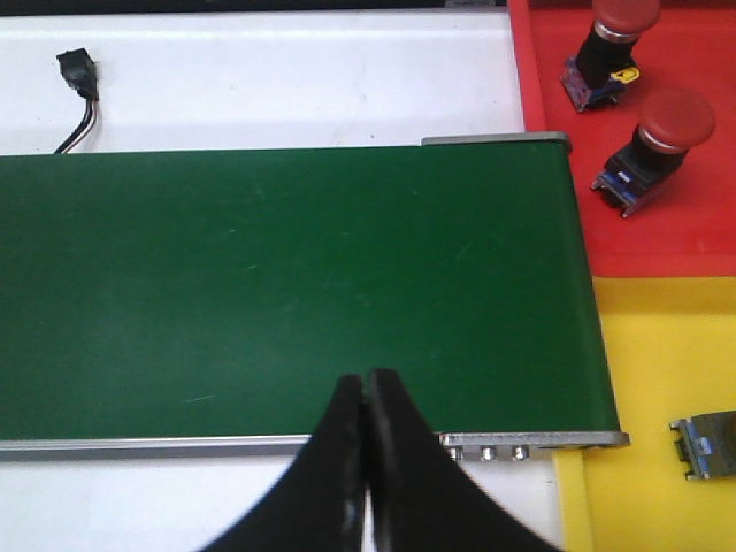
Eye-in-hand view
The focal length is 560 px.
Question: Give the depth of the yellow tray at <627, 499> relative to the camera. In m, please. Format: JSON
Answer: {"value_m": 0.292}

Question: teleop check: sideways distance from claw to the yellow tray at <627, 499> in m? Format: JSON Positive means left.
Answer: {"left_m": -0.130}

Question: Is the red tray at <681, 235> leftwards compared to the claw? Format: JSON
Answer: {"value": false}

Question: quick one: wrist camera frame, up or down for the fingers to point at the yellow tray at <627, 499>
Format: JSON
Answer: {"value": "down"}

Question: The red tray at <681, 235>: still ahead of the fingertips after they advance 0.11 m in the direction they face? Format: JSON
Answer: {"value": true}

